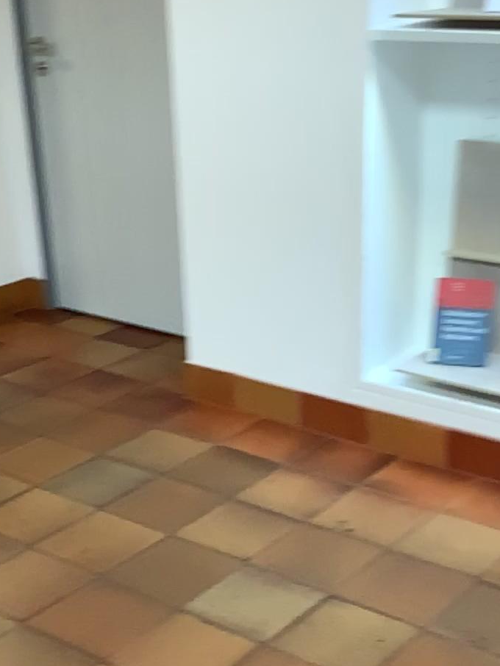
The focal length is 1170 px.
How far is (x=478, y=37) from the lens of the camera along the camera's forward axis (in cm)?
317

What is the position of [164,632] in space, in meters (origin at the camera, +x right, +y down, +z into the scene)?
(-0.19, 0.66, 2.56)

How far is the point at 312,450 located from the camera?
11.2 ft

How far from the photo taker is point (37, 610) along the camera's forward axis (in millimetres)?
2657

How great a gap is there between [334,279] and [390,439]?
1.61 ft

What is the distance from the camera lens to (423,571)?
2789 millimetres

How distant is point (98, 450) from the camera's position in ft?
11.4

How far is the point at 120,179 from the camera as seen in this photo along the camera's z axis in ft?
13.9

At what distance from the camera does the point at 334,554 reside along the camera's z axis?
2871mm

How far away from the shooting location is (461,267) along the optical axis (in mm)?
3433

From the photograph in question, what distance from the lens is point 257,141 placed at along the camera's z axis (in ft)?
10.9

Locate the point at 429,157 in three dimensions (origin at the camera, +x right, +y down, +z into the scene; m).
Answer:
(0.51, -0.50, 3.42)

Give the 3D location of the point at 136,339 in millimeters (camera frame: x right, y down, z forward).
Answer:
(-420, 27, 4345)
